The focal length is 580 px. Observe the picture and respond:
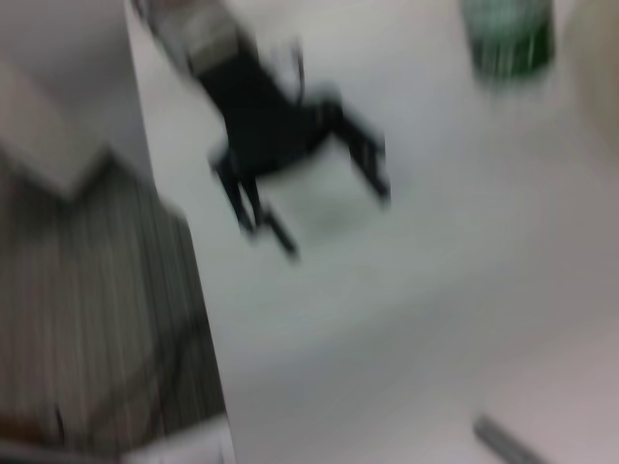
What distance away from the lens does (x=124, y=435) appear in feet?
4.22

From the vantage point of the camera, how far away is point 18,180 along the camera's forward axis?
5.891ft

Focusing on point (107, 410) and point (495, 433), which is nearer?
point (495, 433)

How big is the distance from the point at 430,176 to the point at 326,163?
0.275ft

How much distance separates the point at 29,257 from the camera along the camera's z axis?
1640mm

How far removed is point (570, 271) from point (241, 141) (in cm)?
21.2

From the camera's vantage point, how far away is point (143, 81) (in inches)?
22.94

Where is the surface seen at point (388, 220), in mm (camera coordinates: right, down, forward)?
(51, -9, 412)

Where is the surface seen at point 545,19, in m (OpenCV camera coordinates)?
(0.149, -0.139, 0.384)

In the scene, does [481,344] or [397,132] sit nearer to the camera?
[481,344]

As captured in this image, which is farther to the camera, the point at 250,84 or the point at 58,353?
the point at 58,353

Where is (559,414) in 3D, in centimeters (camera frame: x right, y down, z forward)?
(13.1, 9.7, 31.9)

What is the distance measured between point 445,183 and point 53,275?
141.2 cm

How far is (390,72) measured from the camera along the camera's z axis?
18.75 inches

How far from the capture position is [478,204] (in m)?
0.39

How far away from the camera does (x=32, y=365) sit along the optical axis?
4.822ft

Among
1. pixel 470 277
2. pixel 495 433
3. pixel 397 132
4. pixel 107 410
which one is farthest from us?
pixel 107 410

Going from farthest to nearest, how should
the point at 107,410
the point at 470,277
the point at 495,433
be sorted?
the point at 107,410 → the point at 470,277 → the point at 495,433

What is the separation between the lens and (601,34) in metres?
0.37

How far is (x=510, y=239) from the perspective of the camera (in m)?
0.37

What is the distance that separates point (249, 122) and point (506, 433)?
0.759 ft

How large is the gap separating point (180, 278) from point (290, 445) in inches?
42.91

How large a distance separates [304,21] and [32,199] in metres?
1.45
